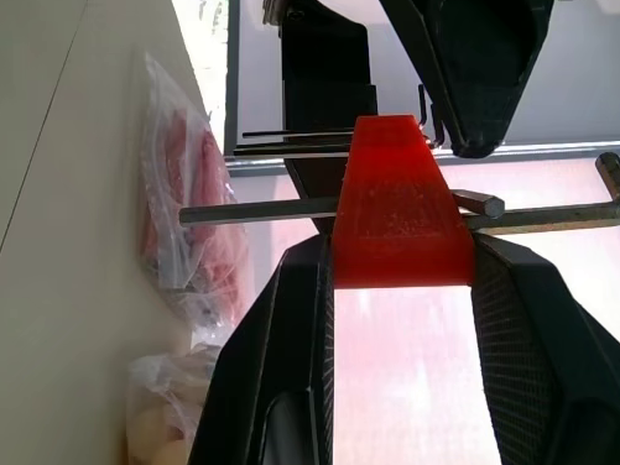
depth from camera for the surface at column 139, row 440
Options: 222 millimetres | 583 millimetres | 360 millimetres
360 millimetres
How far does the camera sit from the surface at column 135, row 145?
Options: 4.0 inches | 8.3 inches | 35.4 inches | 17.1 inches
17.1 inches
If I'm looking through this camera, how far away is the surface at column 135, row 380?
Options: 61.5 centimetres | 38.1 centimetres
38.1 centimetres
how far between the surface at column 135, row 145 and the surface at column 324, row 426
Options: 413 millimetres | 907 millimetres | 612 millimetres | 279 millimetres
413 millimetres
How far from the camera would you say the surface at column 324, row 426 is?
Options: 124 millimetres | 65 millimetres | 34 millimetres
65 millimetres
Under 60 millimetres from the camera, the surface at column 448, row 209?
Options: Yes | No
No
